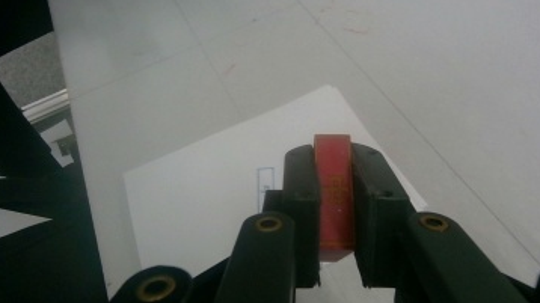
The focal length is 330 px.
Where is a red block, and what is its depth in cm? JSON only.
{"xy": [332, 195], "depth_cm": 9.3}
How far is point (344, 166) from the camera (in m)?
0.100
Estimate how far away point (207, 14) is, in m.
0.282
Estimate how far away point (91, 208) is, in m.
0.198
